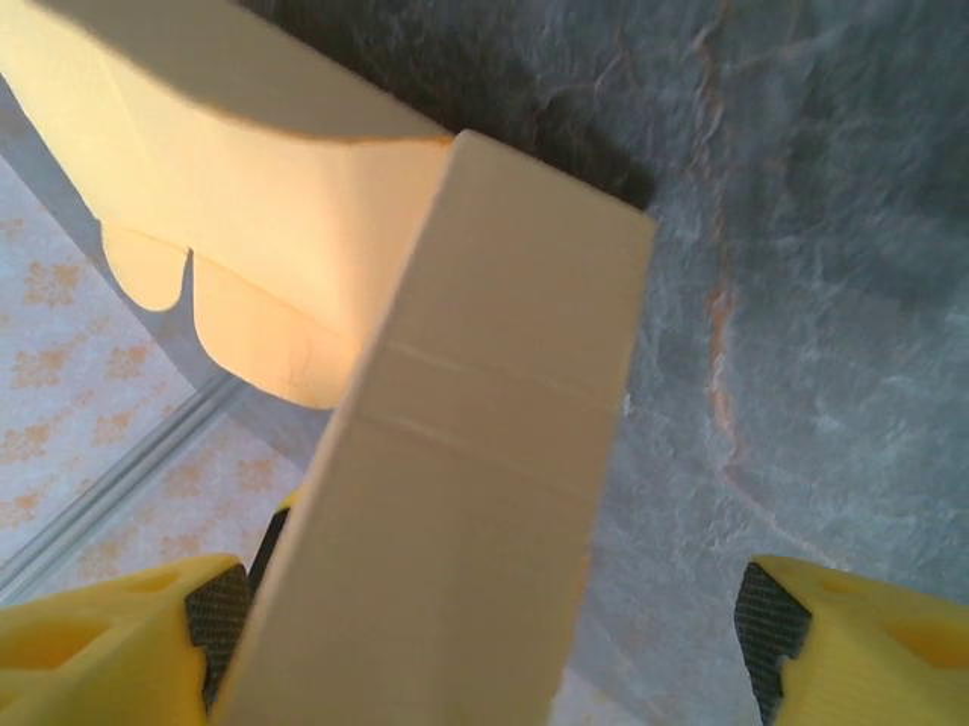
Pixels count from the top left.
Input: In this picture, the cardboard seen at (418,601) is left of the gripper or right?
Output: left
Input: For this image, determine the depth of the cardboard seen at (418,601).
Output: around 8.1 cm
